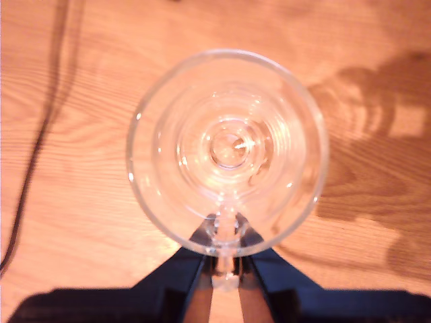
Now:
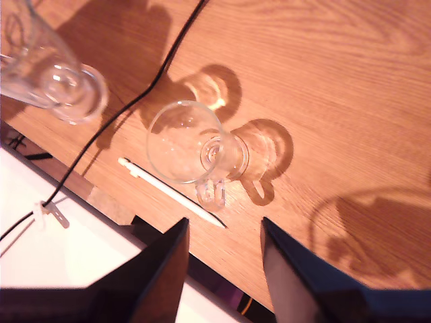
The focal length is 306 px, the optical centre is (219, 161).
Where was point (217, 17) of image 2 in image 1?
[55, 159]
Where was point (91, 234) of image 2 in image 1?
out of view
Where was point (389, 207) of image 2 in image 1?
out of view
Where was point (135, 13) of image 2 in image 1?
out of view
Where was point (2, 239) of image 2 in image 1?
out of view
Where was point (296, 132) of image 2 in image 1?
hidden
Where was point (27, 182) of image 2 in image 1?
out of view
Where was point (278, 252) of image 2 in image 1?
on the gripper
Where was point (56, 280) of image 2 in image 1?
out of view
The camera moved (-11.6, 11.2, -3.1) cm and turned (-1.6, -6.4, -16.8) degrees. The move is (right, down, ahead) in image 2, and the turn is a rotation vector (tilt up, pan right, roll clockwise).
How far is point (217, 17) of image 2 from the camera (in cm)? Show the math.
Match in image 1: (55, 159)
Lens distortion: small
With the camera's turn undone = (55, 159) rotated by (1.6, 6.4, 16.8) degrees = (104, 111)
Parallax in x = 104 - 217 = -113 px
Pixels from centre = 104 - 219 = -115 px
Depth = (focal length * move right - pixels from centre * move ahead) / parallax = (306 * (-11.6) - (-115) * (-3.1)) / (-113) = (-3549.6 - 356.5) / (-113) = -3906.1 / (-113) = 34.6 cm
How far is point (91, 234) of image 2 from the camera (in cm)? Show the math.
Match in image 1: out of view, so can't triangulate
Depth: about 37.1 cm
